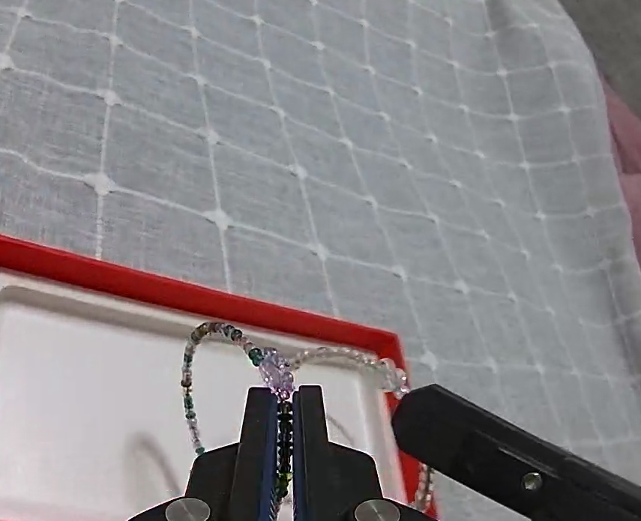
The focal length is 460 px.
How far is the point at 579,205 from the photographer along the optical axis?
0.632m

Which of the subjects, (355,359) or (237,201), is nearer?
(355,359)

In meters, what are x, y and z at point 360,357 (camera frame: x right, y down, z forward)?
(0.018, 0.044, 0.245)

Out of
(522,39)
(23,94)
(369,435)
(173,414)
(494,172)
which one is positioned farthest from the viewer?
(522,39)

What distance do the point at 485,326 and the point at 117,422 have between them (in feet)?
1.084

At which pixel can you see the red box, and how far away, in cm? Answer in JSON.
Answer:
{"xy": [172, 288], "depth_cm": 19.3}

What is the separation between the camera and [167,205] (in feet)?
0.949

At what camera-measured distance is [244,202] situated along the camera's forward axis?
33.3 centimetres

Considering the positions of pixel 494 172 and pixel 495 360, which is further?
pixel 494 172

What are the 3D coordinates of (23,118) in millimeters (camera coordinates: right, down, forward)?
(-159, -77, 256)

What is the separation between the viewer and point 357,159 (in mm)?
461

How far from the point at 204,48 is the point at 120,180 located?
188mm

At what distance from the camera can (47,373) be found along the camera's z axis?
0.518 feet

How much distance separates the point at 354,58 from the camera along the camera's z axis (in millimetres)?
567

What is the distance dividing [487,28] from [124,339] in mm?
724

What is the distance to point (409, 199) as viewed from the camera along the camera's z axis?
0.476 metres

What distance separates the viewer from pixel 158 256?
26.5 centimetres

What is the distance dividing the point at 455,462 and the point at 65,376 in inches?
4.82
